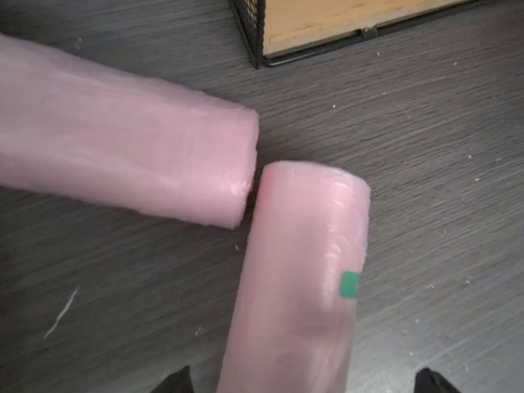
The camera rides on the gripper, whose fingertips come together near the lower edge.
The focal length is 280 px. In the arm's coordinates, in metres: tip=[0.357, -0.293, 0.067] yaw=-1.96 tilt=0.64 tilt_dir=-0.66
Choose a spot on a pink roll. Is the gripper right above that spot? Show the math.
Pink roll: at (11, 114)
Where the gripper would land: (298, 389)
Error right in the image ≈ -0.093 m
Error up in the image ≈ 0.084 m
Image right, in the arm's axes = (cos(yaw), sin(yaw)) = (cos(-1.96), sin(-1.96)) = (-0.379, -0.925)
Image up, in the arm's axes = (-sin(yaw), cos(yaw)) = (0.925, -0.379)
Move = error right · image right + error up · image up = -0.093 · (-0.379, -0.925) + 0.084 · (0.925, -0.379) = (0.113, 0.054) m
Goal = tip + move = (0.357, -0.293) + (0.113, 0.054) = (0.470, -0.239) m
Distance to move = √(0.113² + 0.054²) = 0.125 m
Lined up (within 0.02 m)? 0.125 ≥ 0.02, so no
